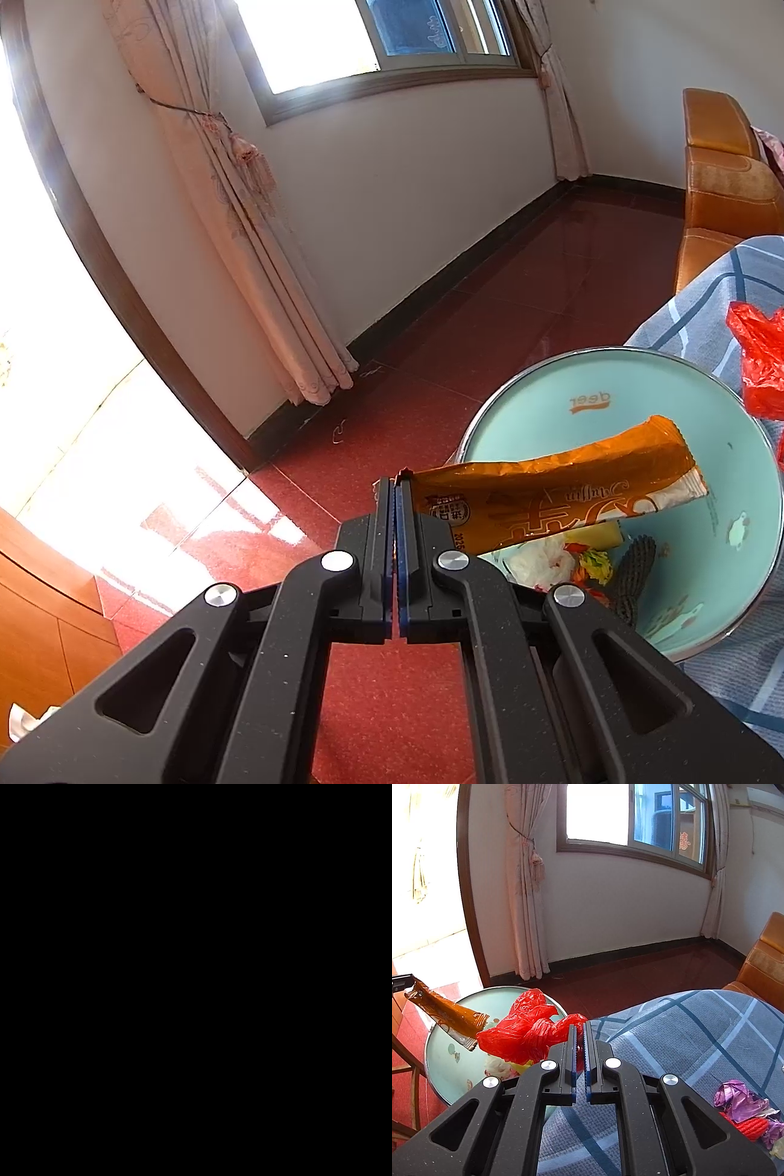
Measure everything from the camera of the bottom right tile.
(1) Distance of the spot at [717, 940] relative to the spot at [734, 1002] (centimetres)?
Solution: 238.9 centimetres
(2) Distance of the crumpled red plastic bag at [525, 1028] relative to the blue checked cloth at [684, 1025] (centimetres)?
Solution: 21.1 centimetres
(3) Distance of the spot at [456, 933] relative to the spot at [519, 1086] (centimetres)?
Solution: 287.9 centimetres
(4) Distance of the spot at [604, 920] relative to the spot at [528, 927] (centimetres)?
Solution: 60.0 centimetres
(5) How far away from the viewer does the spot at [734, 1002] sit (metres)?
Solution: 0.275 metres
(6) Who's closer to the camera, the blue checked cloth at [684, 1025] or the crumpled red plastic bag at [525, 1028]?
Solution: the crumpled red plastic bag
